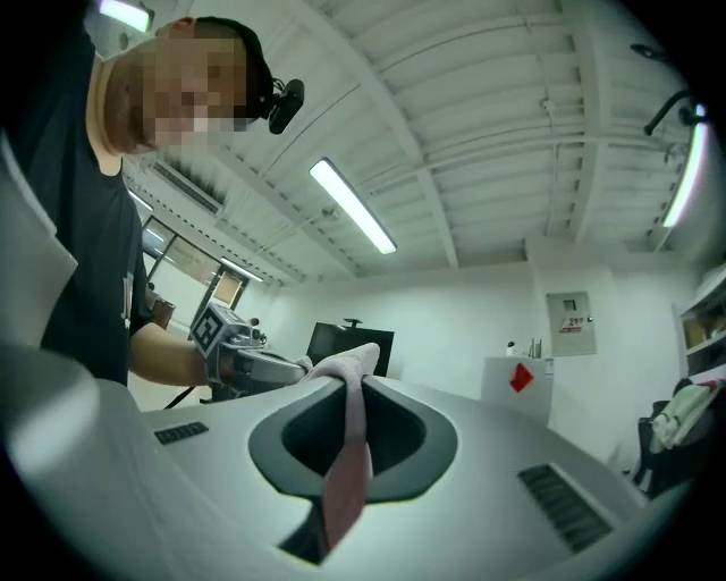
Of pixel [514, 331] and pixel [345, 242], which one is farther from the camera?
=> pixel [345, 242]
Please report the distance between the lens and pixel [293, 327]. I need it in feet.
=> 11 feet
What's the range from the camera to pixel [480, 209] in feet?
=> 5 feet
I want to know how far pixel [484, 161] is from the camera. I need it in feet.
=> 3 feet
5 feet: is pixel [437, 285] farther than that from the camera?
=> yes
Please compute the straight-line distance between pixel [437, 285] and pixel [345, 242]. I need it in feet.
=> 5 feet
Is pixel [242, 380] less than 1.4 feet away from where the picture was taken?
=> yes
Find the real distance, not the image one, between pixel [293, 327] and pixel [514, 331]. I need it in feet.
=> 12 feet
